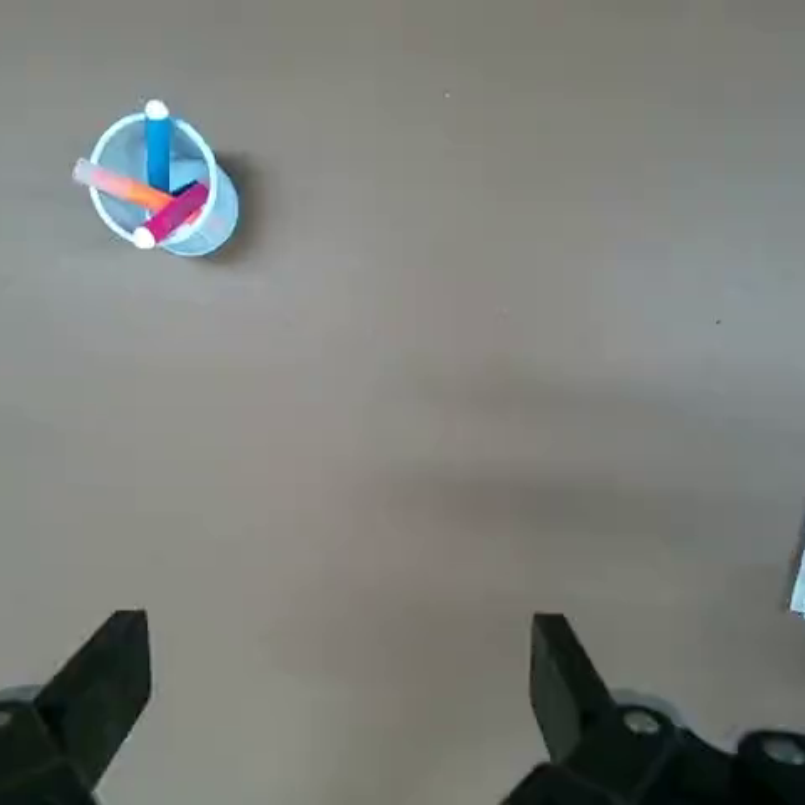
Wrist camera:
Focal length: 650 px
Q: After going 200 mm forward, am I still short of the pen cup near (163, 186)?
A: Yes
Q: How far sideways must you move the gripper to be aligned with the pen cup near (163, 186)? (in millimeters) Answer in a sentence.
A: The left-right offset of the pen cup near (163, 186) with respect to the end effector is 162 mm left.
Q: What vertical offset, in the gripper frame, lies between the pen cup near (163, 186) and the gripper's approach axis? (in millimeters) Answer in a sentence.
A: From the hand camera's perspective, the pen cup near (163, 186) is offset from the gripper centerline by 178 mm up.
